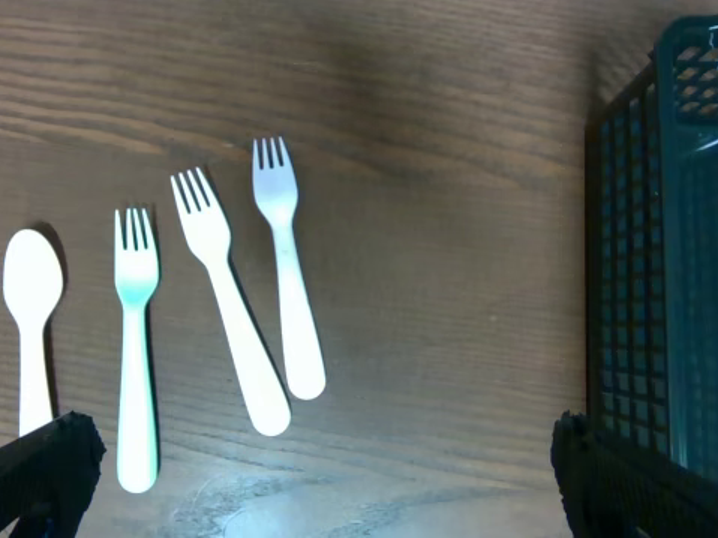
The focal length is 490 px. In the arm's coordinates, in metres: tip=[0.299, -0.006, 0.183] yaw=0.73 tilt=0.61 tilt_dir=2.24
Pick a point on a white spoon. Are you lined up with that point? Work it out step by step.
White spoon: at (33, 269)
Going straight down, the gripper lands at: (304, 375)
Error right in the picture ≈ -0.160 m
Error up in the picture ≈ 0.060 m
Picture right, in the arm's axes = (cos(yaw), sin(yaw)) = (cos(0.73), sin(0.73)) = (0.745, 0.667)
Picture up, in the arm's axes = (-sin(yaw), cos(yaw)) = (-0.667, 0.745)
Move = error right × picture right + error up × picture up = -0.160 × (0.745, 0.667) + 0.060 × (-0.667, 0.745) = (-0.159, -0.062) m
New position = tip + move = (0.299, -0.006) + (-0.159, -0.062) = (0.140, -0.068) m
Distance to move = √((-0.159)² + (-0.062)²) = 0.171 m
Lined up (within 0.02 m)? 0.171 ≥ 0.02, so no
